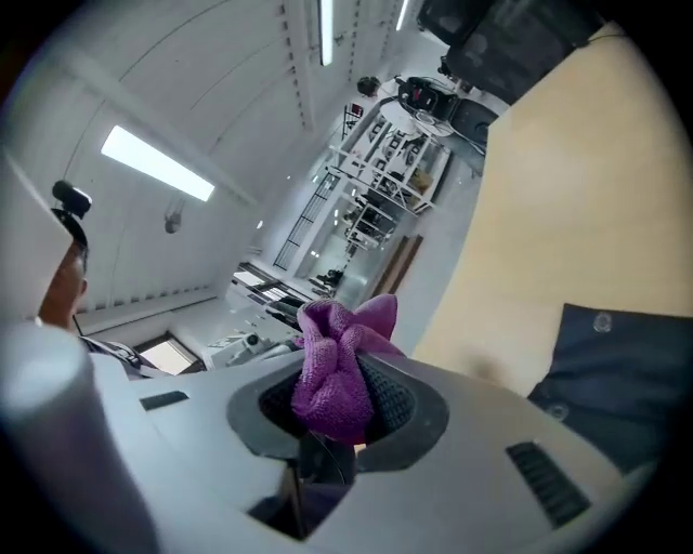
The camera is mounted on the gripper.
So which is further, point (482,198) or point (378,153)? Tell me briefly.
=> Point (378,153).
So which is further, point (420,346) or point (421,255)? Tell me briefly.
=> Point (421,255).
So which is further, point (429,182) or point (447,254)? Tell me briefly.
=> Point (429,182).
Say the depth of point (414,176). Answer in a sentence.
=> Point (414,176) sits about 2.60 metres away.
